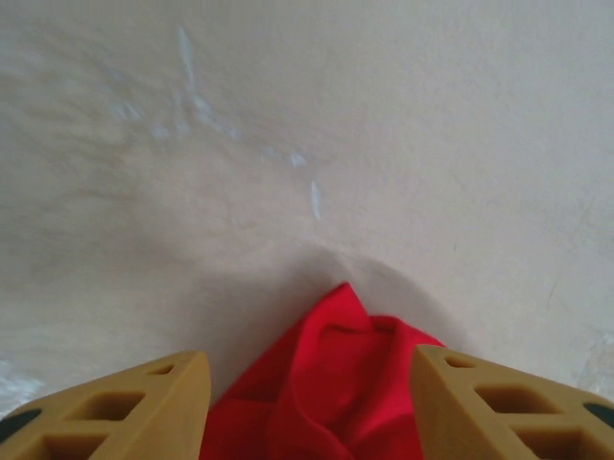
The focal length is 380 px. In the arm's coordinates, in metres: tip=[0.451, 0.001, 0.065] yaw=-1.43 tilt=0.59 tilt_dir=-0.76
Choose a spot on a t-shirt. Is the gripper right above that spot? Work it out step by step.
T-shirt: at (336, 379)
Going straight down, the gripper lands at: (248, 312)
Gap right in the picture ≈ 0.028 m
Gap up in the picture ≈ -0.025 m
Picture right, in the arm's axes = (cos(yaw), sin(yaw)) = (cos(-1.43), sin(-1.43)) = (0.140, -0.990)
Picture up, in the arm's axes = (-sin(yaw), cos(yaw)) = (0.990, 0.140)
Move = gap right · picture right + gap up · picture up = 0.028 · (0.140, -0.990) + (-0.025) · (0.990, 0.140) = (-0.021, -0.031) m
Goal = tip + move = (0.451, 0.001) + (-0.021, -0.031) = (0.430, -0.030) m
Distance to move = √((-0.021)² + (-0.031)²) = 0.037 m
Lined up (within 0.02 m)? 0.037 ≥ 0.02, so no
